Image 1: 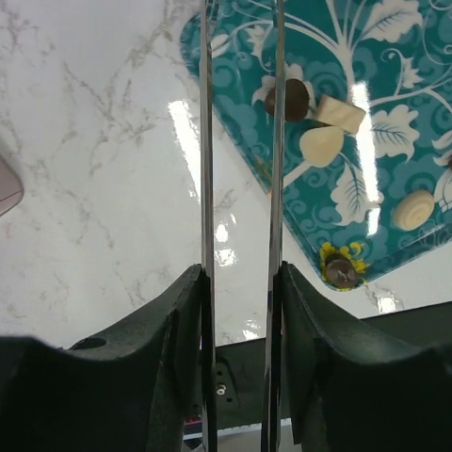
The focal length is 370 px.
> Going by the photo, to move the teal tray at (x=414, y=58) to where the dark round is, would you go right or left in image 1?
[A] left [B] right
[A] left
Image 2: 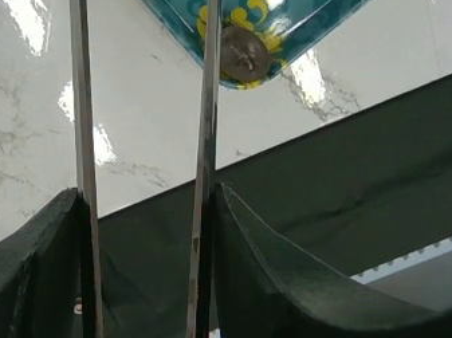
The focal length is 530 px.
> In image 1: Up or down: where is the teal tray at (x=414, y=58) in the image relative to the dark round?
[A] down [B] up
[B] up
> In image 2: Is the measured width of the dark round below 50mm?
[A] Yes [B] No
[A] Yes
